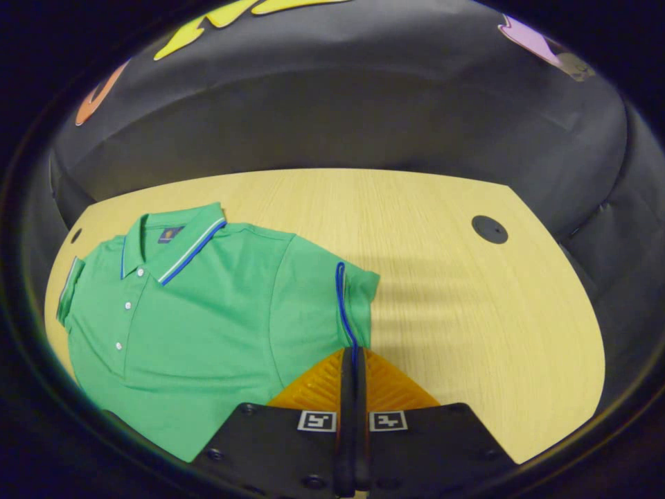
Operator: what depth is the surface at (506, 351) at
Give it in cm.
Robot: 12.2
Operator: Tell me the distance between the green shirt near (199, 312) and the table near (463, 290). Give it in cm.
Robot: 23.2
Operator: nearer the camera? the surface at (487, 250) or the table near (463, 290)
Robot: table near (463, 290)
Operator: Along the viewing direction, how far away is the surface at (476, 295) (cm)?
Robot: 16.6
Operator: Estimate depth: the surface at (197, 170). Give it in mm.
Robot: 330
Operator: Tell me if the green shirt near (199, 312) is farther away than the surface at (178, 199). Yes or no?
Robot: No.
